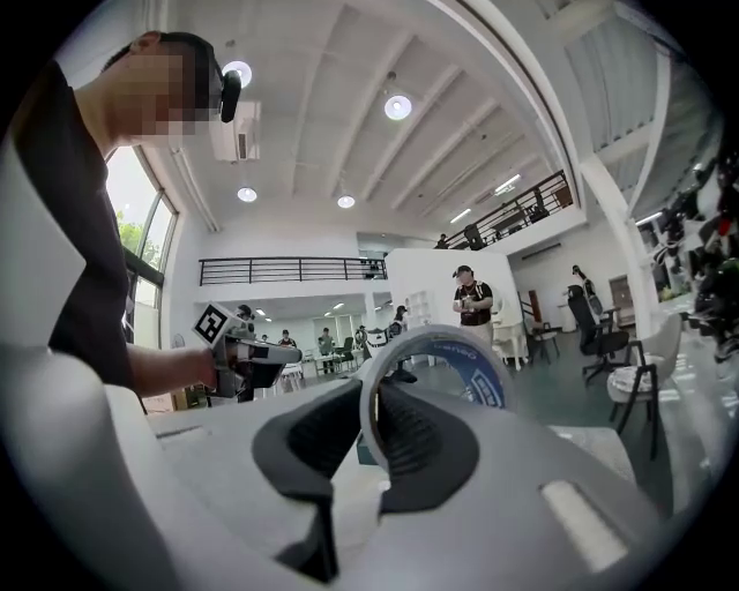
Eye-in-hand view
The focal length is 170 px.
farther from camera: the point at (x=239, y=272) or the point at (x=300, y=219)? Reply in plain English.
Comparing the point at (x=239, y=272) with the point at (x=300, y=219), the object at greater depth is the point at (x=300, y=219).
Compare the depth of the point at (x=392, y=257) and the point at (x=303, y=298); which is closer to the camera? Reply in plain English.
The point at (x=392, y=257) and the point at (x=303, y=298) differ in depth, and the closer of them is the point at (x=303, y=298).
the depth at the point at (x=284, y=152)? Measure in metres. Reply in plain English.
The estimated depth of the point at (x=284, y=152) from the camera is 4.06 m.
